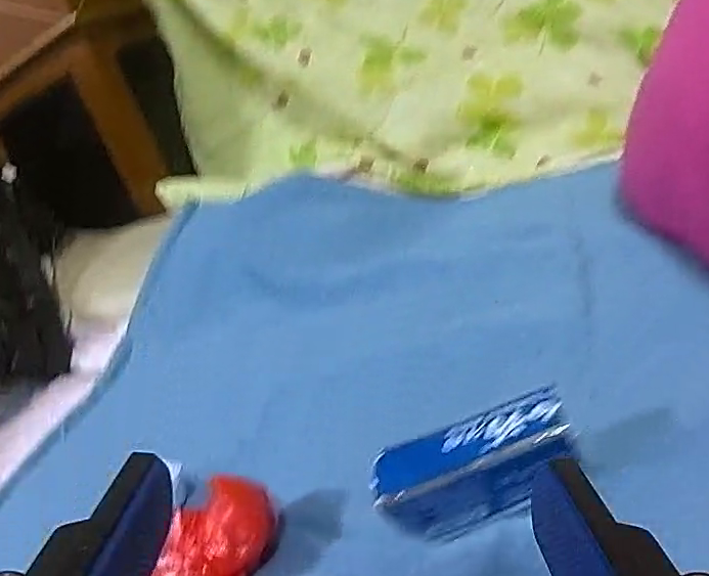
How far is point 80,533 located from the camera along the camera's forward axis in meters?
0.087

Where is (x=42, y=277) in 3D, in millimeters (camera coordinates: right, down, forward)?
(-465, -16, 859)

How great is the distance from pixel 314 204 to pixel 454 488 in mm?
504

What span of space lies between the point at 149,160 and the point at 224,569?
0.894 m

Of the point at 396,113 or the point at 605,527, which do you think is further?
the point at 396,113

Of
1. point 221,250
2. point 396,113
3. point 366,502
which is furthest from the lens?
point 396,113

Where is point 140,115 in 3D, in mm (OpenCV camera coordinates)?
(-383, -311, 1056)

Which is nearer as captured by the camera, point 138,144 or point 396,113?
point 396,113

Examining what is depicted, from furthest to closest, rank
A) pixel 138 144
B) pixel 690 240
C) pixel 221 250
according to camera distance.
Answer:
pixel 138 144 → pixel 221 250 → pixel 690 240

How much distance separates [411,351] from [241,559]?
21.4 cm

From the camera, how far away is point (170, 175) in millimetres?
1109

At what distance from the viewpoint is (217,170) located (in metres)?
1.160

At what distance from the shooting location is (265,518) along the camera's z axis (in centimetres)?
33.4

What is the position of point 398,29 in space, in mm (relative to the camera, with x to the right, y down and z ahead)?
(68, -397, 909)

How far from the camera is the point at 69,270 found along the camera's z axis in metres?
0.930

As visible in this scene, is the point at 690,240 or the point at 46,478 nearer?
the point at 690,240

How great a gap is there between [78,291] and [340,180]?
43.6cm

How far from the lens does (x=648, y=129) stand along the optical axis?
0.439 m

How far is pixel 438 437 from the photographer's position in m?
0.286

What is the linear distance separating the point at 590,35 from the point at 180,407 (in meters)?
0.709

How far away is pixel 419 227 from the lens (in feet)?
2.230

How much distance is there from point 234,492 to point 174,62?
969mm

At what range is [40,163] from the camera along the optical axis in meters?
1.107
